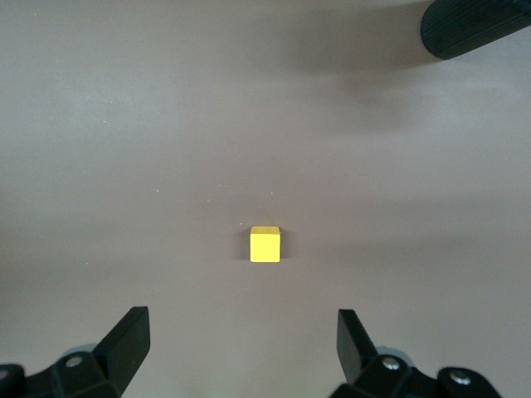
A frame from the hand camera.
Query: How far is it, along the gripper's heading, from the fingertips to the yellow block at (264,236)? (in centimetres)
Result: 36.3
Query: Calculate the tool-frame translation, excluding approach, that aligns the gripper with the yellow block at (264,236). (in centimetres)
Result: right 0.9, down 4.3
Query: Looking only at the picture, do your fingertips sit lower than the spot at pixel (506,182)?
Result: yes
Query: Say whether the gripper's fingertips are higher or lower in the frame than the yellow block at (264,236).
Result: lower
